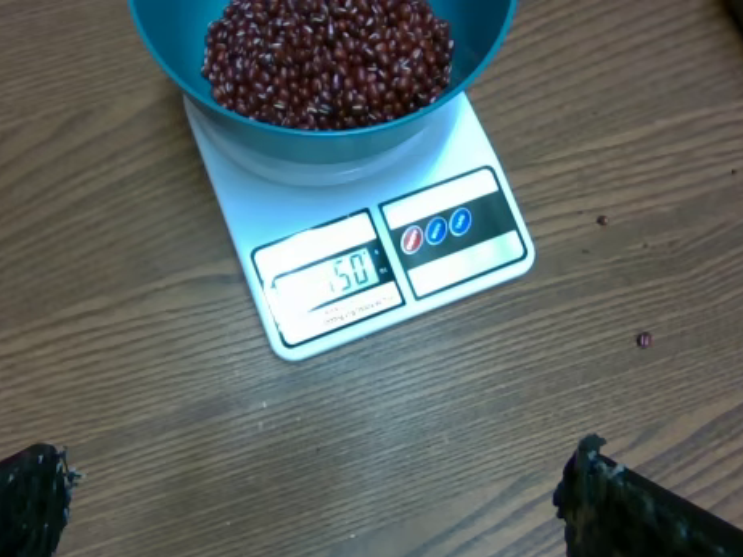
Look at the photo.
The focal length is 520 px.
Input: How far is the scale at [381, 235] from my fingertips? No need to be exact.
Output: 8 inches
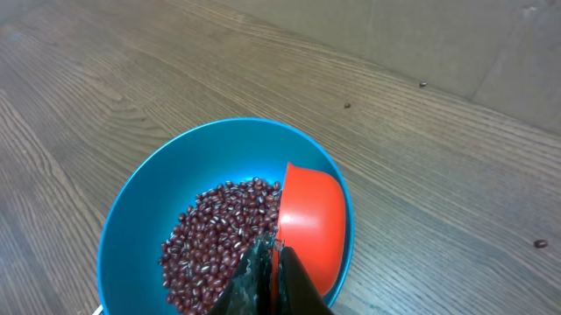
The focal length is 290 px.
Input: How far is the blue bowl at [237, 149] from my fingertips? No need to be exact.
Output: 6 inches
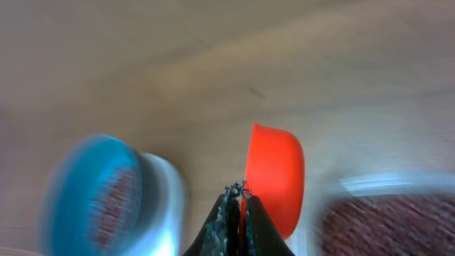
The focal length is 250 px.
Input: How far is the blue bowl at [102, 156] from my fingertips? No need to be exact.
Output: 14 inches
